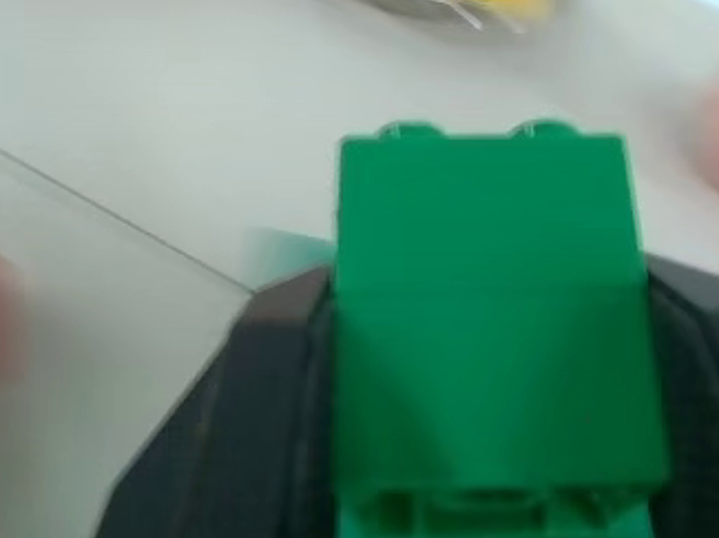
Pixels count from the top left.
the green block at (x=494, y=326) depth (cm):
8.3
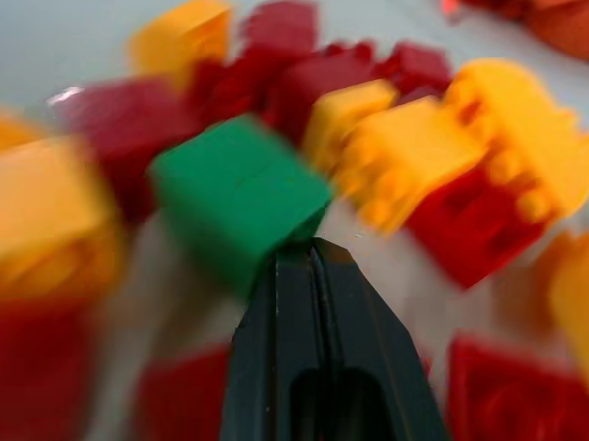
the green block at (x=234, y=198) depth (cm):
9.0
